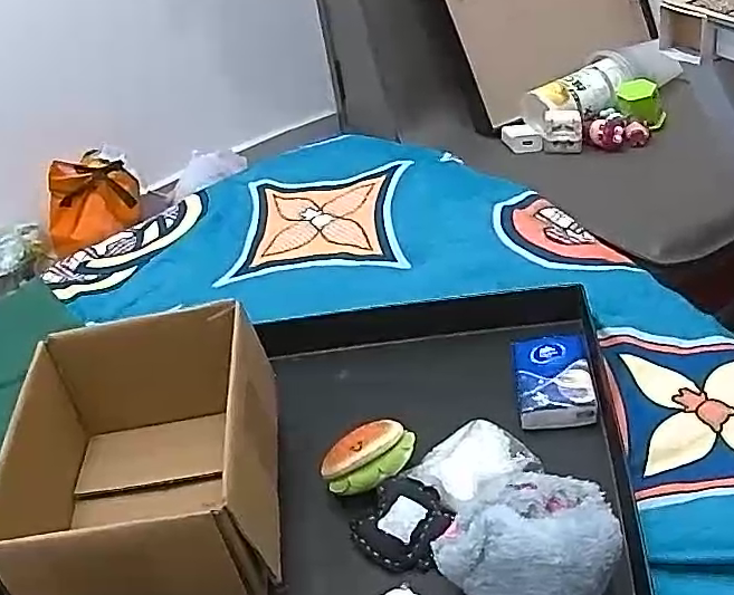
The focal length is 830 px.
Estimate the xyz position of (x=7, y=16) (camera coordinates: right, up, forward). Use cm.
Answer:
(-74.4, 60.9, 156.4)

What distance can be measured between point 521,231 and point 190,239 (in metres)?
0.344

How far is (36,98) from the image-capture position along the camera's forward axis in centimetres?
167.2

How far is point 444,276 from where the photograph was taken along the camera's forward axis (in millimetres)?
731

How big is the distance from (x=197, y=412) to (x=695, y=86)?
46.1cm

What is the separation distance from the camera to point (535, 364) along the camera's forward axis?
0.575 meters

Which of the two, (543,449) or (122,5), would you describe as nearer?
(543,449)

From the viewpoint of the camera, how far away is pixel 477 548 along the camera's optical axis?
0.416m

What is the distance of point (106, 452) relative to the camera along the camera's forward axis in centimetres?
60.0

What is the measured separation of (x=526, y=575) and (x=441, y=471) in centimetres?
11.0

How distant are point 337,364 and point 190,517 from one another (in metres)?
0.258

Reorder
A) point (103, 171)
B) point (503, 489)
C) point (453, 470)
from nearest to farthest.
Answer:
point (503, 489) < point (453, 470) < point (103, 171)

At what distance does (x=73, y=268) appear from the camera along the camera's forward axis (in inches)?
34.46

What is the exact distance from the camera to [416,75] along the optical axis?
1035 mm

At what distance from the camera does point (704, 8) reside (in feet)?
1.775

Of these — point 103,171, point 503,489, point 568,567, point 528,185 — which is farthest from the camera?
point 103,171

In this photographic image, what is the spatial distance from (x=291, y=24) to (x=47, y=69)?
60.0cm

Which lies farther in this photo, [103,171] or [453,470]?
[103,171]

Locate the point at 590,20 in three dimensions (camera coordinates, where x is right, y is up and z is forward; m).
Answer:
(0.308, 0.397, 1.102)

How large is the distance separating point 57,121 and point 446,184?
1.179m

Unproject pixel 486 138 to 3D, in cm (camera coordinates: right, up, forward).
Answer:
(14.7, 20.0, 102.6)

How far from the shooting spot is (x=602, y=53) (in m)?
1.035

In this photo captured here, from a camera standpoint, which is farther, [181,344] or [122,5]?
[122,5]
